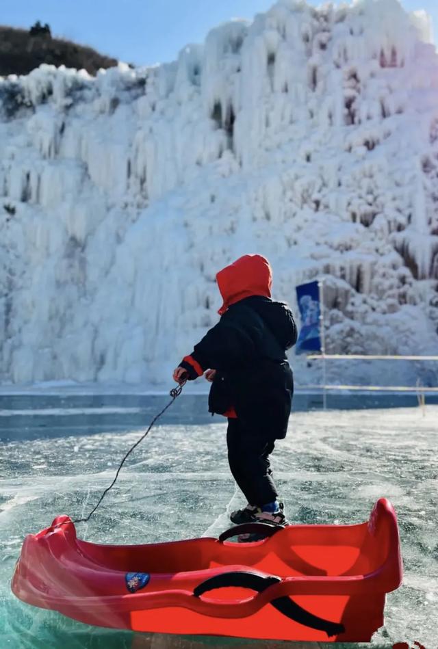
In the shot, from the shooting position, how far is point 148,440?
502cm

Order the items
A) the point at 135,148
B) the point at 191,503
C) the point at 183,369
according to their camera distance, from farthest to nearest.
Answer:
the point at 135,148 → the point at 191,503 → the point at 183,369

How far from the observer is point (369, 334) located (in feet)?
51.1

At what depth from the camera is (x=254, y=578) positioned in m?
1.21

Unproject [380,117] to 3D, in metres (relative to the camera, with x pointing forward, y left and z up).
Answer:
(16.72, -5.07, 6.50)

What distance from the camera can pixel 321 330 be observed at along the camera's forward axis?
33.2 feet

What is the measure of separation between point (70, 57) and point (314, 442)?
93.6ft

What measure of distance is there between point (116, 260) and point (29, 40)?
689 inches

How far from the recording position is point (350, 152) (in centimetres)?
1667

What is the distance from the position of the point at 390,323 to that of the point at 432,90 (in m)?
7.74

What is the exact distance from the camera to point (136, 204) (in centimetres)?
1867

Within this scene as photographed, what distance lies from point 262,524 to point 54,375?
1602 cm

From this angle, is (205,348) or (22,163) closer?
(205,348)

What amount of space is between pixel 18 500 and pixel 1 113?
20.8m

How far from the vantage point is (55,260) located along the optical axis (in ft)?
59.7

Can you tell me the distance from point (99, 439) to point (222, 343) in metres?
3.40

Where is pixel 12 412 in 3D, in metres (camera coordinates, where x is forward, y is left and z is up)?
(8.21, 3.19, -1.36)

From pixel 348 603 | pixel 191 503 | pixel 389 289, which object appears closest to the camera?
pixel 348 603

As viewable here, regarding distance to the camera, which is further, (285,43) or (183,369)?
(285,43)

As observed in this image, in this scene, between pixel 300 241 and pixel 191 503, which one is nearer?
pixel 191 503

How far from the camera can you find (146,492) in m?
2.84

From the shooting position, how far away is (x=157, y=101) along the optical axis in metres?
19.1

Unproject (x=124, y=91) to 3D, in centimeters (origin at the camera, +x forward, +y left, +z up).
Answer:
(1994, 355, 875)
